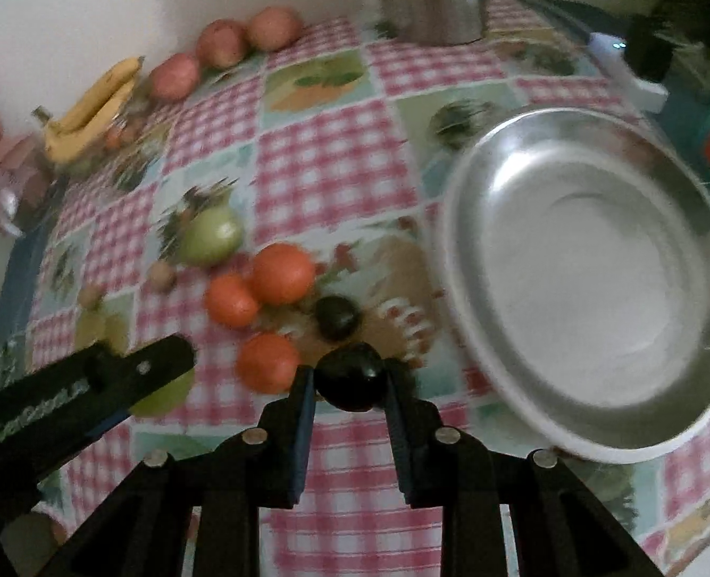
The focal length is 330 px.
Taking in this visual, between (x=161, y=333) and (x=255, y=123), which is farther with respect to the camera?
(x=255, y=123)

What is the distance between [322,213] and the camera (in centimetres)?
21.9

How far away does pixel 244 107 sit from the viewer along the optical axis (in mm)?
289

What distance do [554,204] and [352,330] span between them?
155 mm

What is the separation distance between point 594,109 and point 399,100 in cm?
16.2

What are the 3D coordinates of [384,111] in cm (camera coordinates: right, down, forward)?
(2.6, -14.7, 24.2)

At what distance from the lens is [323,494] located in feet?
0.50

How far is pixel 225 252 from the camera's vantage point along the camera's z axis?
0.678 ft

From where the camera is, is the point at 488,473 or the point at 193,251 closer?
the point at 488,473

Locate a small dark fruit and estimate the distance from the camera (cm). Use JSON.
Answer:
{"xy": [350, 384], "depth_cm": 10.9}

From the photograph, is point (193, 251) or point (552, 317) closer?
point (552, 317)

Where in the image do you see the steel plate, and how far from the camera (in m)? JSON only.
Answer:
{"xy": [459, 266], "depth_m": 0.155}

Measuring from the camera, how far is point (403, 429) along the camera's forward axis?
0.08 metres

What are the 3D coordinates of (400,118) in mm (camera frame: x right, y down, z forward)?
(37, -136, 235)

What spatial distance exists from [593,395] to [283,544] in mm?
195

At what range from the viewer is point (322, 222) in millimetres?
216

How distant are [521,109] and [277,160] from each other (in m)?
0.19

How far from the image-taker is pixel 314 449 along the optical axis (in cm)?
16.6

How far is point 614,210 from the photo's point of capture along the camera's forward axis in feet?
0.56
